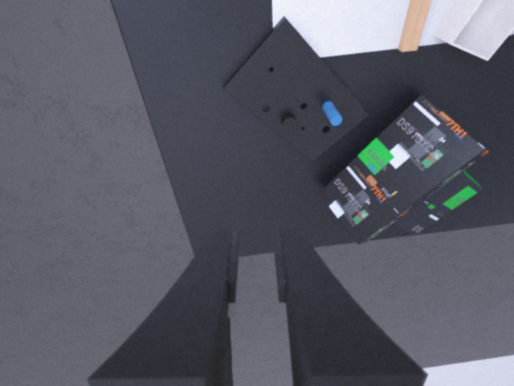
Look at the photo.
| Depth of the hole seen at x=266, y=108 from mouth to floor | 0.004 metres |
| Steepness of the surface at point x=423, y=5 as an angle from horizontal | 0 degrees |
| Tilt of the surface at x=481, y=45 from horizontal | 90 degrees |
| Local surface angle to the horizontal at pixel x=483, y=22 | 1 degree |
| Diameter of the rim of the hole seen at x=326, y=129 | 0.009 metres |
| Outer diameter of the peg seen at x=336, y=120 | 0.011 metres |
